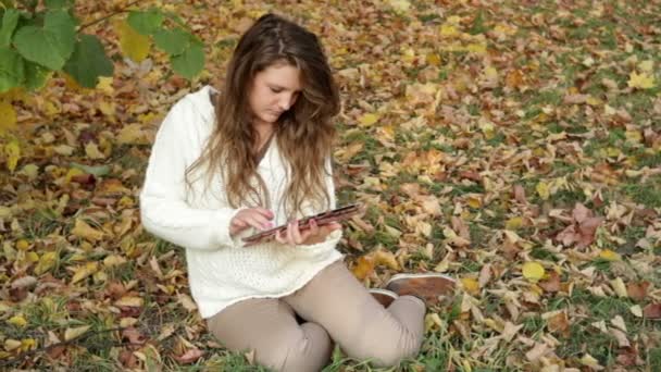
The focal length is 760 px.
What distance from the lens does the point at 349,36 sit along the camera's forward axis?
5.42 meters

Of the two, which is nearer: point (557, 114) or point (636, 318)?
point (636, 318)

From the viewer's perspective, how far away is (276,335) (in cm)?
246

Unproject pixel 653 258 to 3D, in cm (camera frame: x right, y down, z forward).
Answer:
(132, 30, 312)

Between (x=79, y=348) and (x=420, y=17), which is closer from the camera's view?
(x=79, y=348)

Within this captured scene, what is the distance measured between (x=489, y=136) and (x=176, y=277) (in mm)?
1954

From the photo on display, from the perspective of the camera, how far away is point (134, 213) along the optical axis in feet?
11.0

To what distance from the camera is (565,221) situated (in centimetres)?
339

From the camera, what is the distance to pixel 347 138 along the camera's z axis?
413cm

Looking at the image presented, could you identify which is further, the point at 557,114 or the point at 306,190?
the point at 557,114

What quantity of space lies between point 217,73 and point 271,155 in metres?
2.38

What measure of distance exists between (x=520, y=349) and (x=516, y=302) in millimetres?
256

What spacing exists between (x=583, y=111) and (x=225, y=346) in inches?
108

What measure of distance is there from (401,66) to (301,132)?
2577 mm

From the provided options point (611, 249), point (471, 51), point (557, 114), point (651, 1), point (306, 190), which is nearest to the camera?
point (306, 190)

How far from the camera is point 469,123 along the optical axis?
4.27m

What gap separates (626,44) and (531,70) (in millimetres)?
951

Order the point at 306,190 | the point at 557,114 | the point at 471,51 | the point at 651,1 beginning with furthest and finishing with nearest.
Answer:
the point at 651,1 > the point at 471,51 > the point at 557,114 > the point at 306,190

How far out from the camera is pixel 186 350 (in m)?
2.68

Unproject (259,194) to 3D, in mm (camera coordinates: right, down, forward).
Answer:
(-238, 27, 2557)

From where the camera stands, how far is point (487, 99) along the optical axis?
14.9 feet

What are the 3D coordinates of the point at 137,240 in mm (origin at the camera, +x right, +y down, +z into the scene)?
(-811, 231, 3207)

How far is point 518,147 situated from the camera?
4059mm
